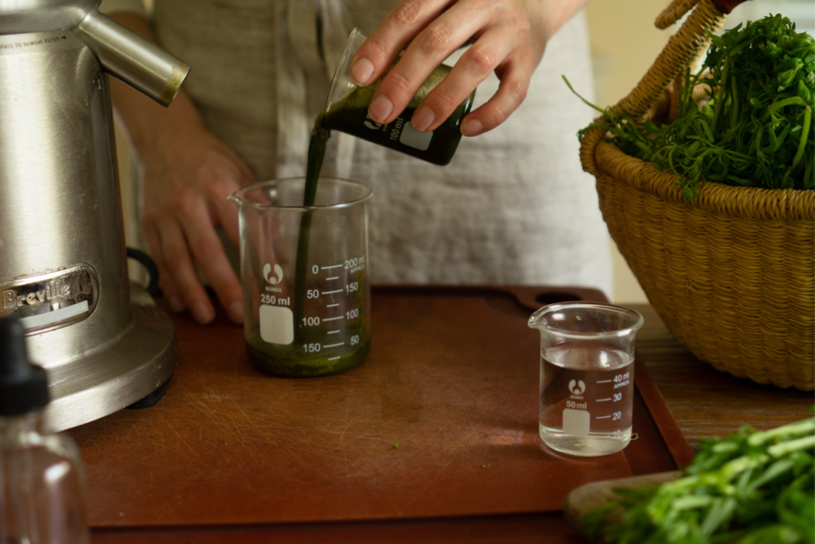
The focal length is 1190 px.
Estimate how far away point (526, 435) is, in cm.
59.2
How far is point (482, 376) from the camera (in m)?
0.657
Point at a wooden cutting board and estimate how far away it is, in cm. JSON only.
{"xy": [359, 424], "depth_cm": 60.2}
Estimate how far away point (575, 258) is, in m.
0.891
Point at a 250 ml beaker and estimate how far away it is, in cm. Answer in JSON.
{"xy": [304, 275], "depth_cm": 64.8}
